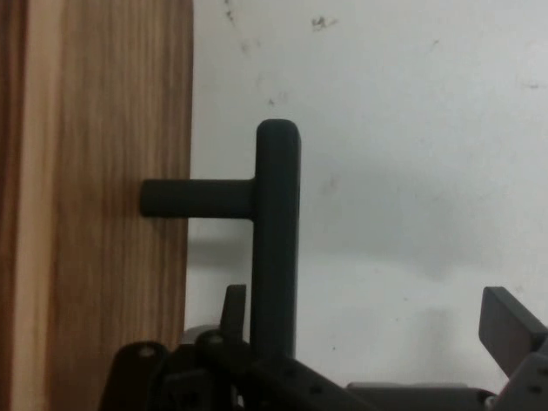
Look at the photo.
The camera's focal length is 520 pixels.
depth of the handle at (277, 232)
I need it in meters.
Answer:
Approximately 0.170m.
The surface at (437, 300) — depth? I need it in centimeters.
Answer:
Approximately 23.9cm.
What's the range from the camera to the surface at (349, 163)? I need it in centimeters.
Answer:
Approximately 24.9cm.
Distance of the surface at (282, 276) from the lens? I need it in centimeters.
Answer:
Approximately 16.8cm.
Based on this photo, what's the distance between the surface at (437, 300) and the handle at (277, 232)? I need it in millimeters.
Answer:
Approximately 105mm.
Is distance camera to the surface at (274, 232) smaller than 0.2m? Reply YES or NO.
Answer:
YES.
